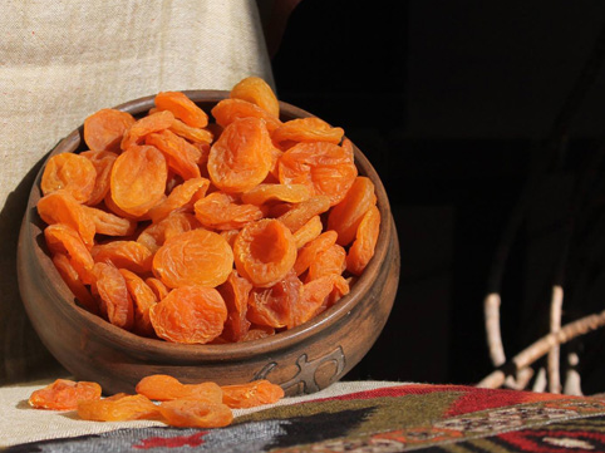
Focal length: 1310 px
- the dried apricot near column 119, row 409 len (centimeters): 4
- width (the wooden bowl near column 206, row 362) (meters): 0.18
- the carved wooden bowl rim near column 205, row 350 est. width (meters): 0.17
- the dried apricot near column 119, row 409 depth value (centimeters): 60
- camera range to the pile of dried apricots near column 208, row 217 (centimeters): 65
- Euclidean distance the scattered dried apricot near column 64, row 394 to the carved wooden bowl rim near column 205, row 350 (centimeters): 7
